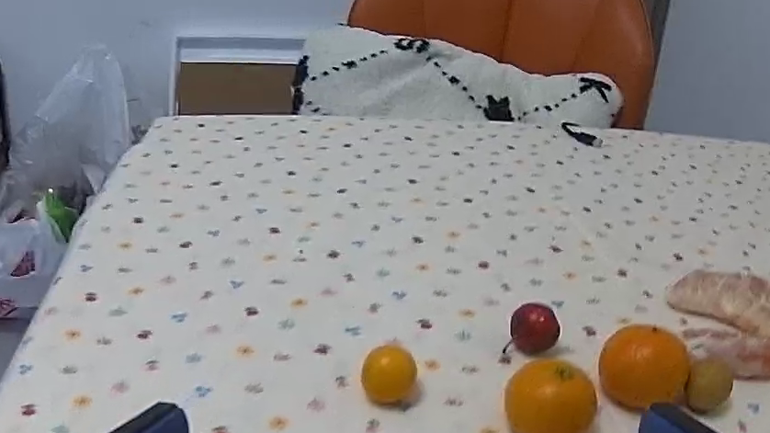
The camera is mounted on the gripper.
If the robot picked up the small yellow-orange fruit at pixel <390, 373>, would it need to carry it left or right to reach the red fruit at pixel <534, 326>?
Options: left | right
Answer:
right
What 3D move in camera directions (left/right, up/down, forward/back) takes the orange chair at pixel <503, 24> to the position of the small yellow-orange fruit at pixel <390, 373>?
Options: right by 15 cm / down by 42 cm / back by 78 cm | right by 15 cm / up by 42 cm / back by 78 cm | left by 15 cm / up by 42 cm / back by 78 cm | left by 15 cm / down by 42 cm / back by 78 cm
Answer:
left by 15 cm / down by 42 cm / back by 78 cm
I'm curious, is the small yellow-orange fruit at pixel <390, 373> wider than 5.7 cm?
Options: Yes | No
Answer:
No
